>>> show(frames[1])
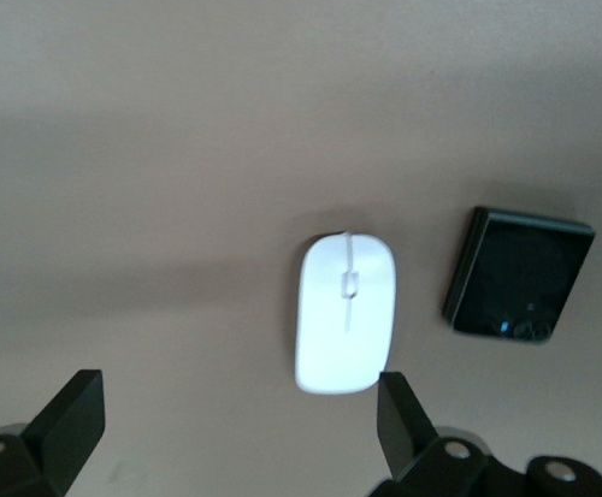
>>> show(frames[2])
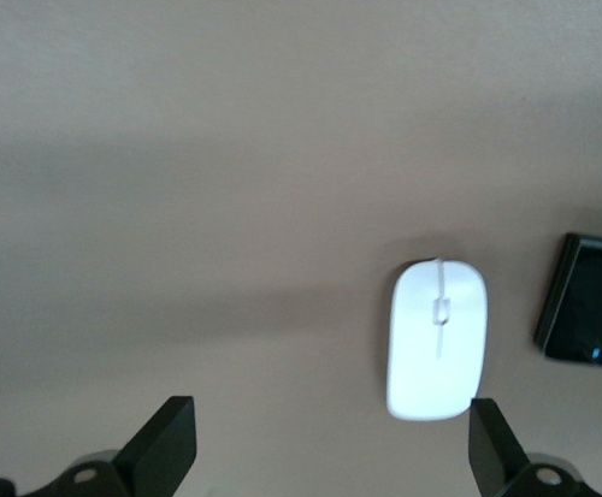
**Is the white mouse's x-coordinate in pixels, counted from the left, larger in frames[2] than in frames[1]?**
yes

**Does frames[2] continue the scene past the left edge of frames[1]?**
yes

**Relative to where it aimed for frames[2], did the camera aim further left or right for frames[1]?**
right

